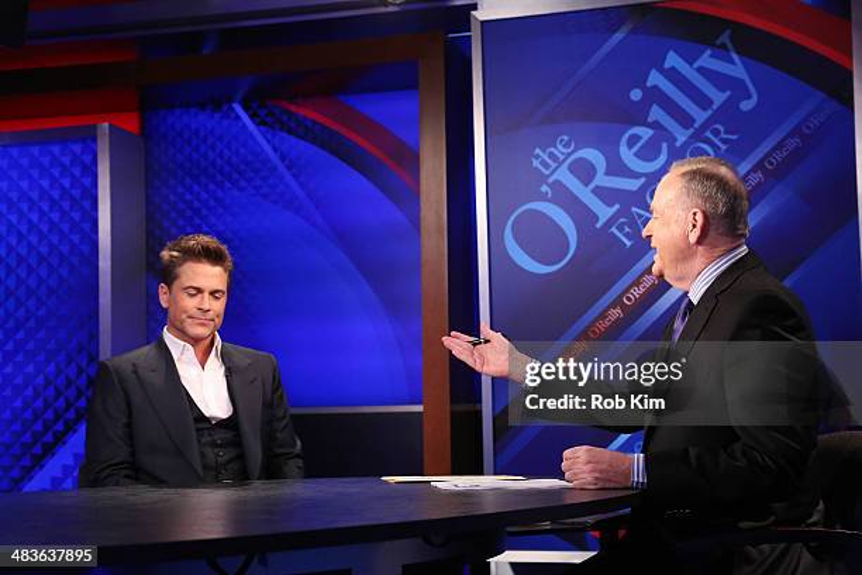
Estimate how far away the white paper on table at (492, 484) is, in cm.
241.8
